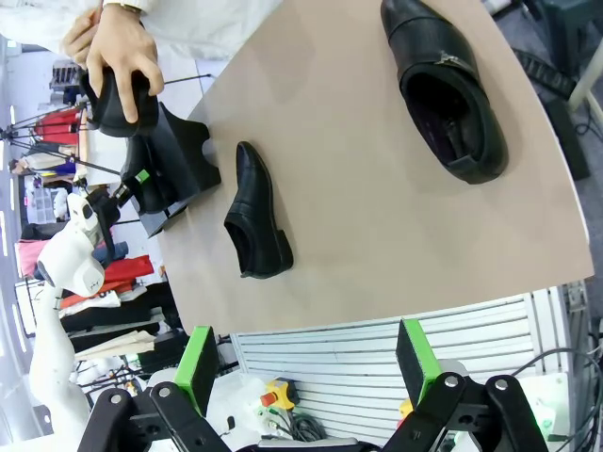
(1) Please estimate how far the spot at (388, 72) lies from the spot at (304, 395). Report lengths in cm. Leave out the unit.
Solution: 86.9
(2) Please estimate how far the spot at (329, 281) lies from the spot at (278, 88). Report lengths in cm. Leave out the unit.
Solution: 36.1
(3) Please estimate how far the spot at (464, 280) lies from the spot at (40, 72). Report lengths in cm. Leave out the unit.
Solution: 898.6
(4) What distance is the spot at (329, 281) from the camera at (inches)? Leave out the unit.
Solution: 23.1
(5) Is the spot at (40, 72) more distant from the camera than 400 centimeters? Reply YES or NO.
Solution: YES
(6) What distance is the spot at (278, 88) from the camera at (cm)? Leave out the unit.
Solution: 59.6
